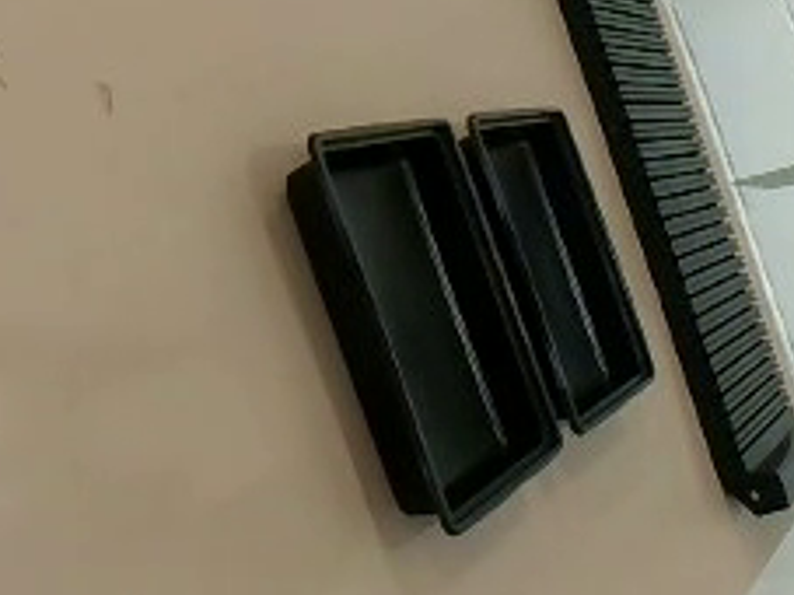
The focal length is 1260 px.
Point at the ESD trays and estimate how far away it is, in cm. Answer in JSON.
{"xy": [473, 288], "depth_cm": 66.5}
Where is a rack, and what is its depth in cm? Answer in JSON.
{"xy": [687, 222], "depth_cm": 101.1}
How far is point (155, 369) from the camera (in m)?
0.457
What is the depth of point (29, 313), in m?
0.409
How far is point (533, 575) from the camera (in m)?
0.655
